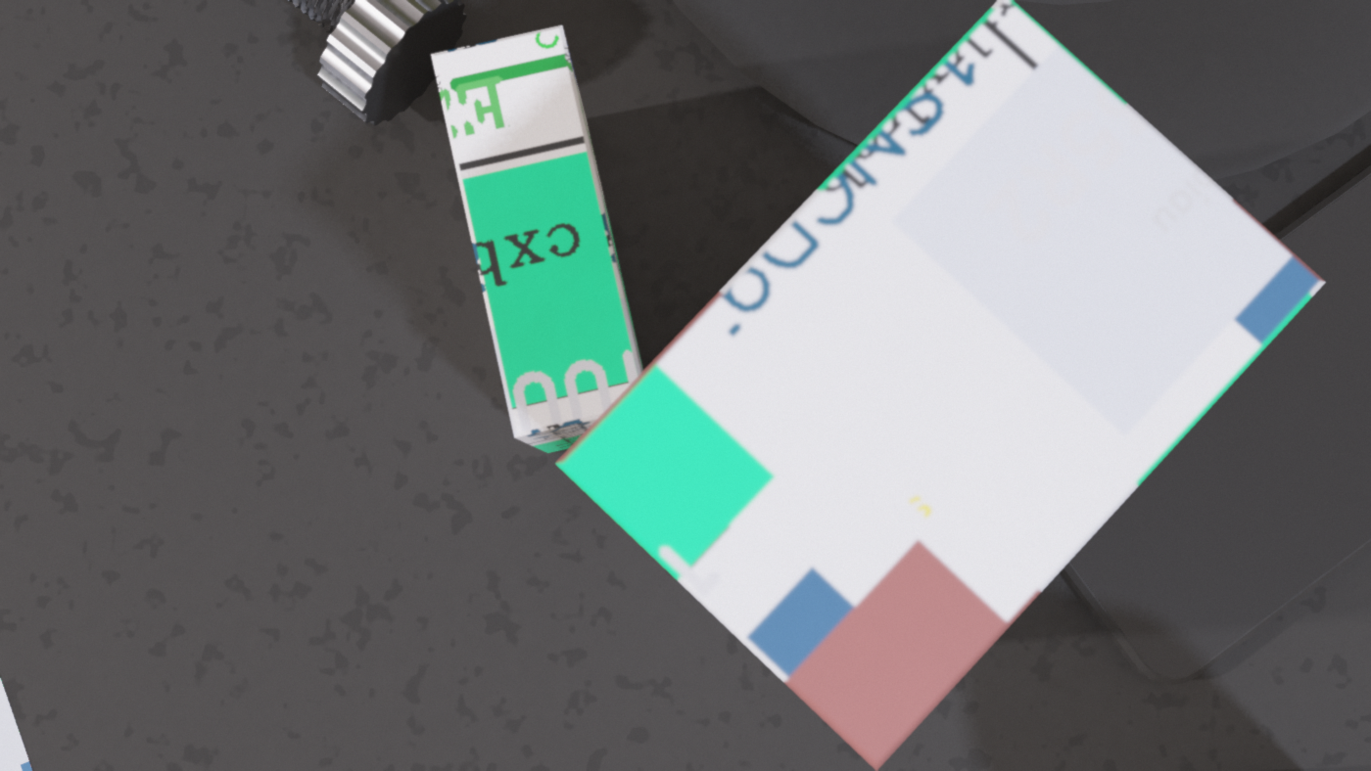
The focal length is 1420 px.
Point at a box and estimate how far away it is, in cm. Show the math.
Pixel: (539, 233)
Opposite edges: (475, 256), (610, 227)
Size in pixels = sqrt((610 - 475)^2 + (256 - 227)^2) = 138 px
Real size: about 2.9 cm
Depth = focal length * real size / size in pixels = 1420 * 2.9 / 138 = 29.8 cm
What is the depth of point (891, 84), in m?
0.36
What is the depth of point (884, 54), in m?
0.36
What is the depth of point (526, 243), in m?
0.30
